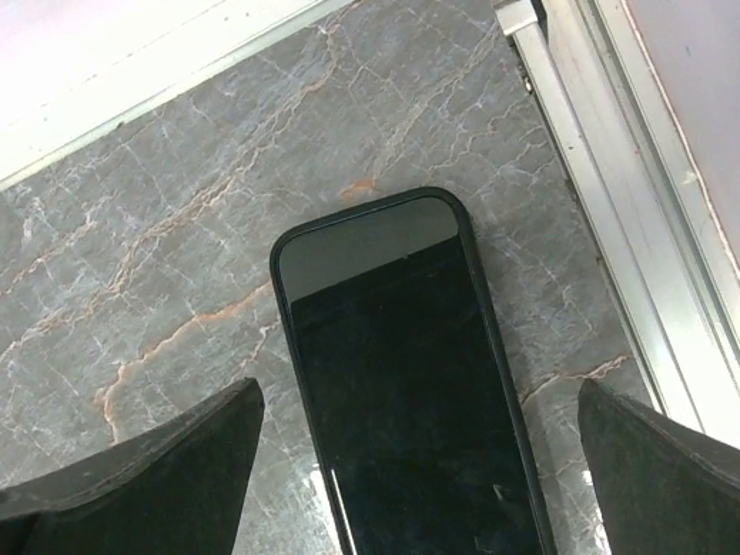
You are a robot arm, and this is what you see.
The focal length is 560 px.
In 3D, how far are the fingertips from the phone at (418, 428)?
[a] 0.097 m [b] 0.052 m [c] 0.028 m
[b]
